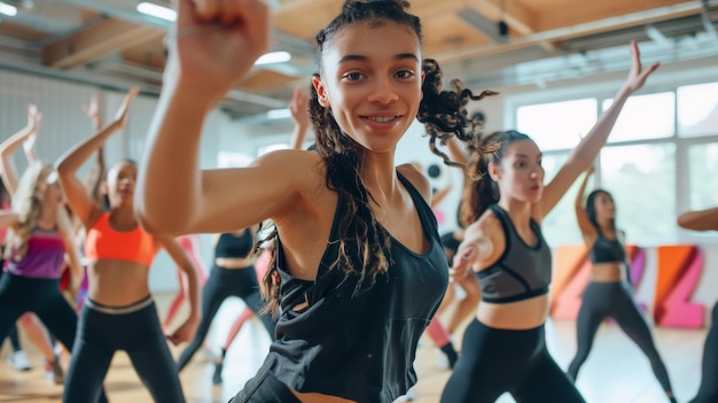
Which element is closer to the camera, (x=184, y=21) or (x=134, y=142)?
(x=184, y=21)

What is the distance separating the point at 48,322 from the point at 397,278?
3157 millimetres

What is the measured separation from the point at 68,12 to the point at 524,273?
681 centimetres

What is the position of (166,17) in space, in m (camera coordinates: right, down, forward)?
(-1.86, -1.78, 5.94)

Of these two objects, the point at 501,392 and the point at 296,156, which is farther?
the point at 501,392

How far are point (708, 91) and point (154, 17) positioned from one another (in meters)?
6.74

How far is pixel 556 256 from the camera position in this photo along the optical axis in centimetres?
859

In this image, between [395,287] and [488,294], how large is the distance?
53.0 inches

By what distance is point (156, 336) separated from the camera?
2648mm

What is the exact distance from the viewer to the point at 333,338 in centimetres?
108

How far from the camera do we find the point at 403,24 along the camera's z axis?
1.18 metres

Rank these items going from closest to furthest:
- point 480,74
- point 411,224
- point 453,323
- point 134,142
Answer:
point 411,224 → point 453,323 → point 480,74 → point 134,142

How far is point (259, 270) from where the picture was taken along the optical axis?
296 inches

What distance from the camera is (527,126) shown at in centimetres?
935

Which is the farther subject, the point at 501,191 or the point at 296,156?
the point at 501,191

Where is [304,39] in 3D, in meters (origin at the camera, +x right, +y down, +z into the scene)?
(-0.71, -2.11, 8.00)

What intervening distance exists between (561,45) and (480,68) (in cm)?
121

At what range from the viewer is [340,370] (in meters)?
1.10

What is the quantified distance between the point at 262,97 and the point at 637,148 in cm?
585

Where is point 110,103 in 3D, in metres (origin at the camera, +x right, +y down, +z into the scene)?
(-4.04, -1.58, 9.98)

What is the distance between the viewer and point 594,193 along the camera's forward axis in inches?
181

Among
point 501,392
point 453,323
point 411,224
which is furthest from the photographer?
point 453,323

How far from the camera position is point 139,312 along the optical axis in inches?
107
